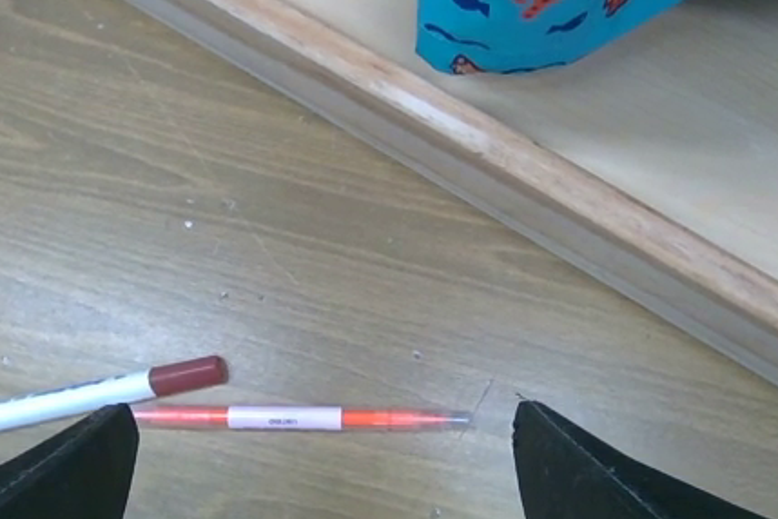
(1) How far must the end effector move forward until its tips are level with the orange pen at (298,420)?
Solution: approx. 3.3 inches
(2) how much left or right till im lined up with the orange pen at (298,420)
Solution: 0.6 inches to the left
